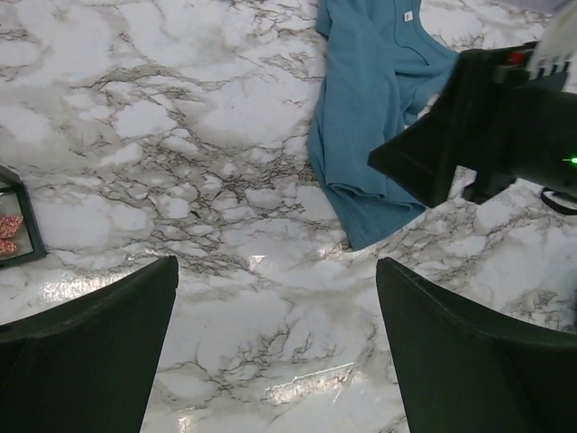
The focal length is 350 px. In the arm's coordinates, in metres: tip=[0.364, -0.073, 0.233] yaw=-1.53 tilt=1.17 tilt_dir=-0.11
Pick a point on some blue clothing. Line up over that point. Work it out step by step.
Blue clothing: at (388, 67)
Where the gripper would land: (210, 295)
Offset right in the image ≈ 0.202 m
Offset up in the image ≈ 0.288 m
Image right, in the arm's axes = (cos(yaw), sin(yaw)) = (cos(-1.53), sin(-1.53)) = (0.041, -0.999)
Image up, in the arm's axes = (-sin(yaw), cos(yaw)) = (0.999, 0.041)
Move = offset right × image right + offset up × image up = 0.202 × (0.041, -0.999) + 0.288 × (0.999, 0.041) = (0.296, -0.190) m
Target = tip + move = (0.364, -0.073) + (0.296, -0.190) = (0.660, -0.263) m
Length of the move = √(0.296² + (-0.190)²) = 0.352 m
Lined up to begin with (within 0.02 m)? 0.352 ≥ 0.02, so no
